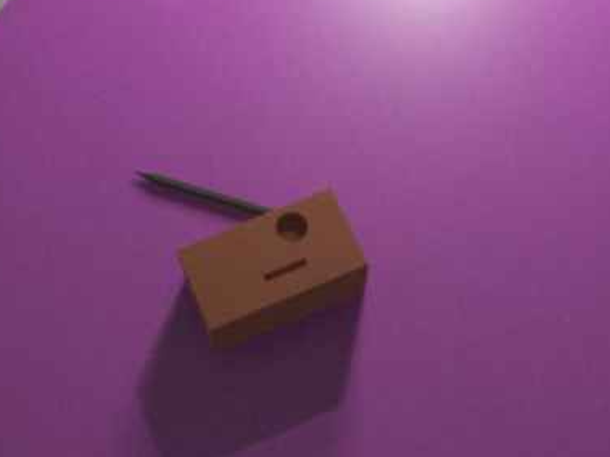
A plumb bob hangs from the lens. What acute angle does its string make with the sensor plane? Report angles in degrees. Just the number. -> 68
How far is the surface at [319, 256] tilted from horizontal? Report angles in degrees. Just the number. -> 0
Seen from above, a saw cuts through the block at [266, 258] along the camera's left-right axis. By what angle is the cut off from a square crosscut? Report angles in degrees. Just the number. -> 67
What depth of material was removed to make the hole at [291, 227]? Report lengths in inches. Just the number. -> 0.3
